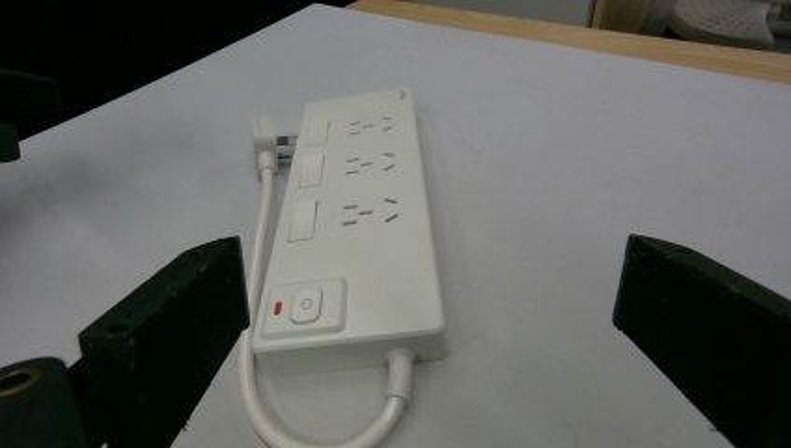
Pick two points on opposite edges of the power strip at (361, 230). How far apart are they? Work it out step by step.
True size ≈ 8.3 cm
Opposite edges: (275, 239), (429, 223)
Size in the image = sqrt((429 - 275)^2 + (239 - 223)^2) = 155 px
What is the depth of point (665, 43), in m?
0.398
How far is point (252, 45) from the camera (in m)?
0.507
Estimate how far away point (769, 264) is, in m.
0.194
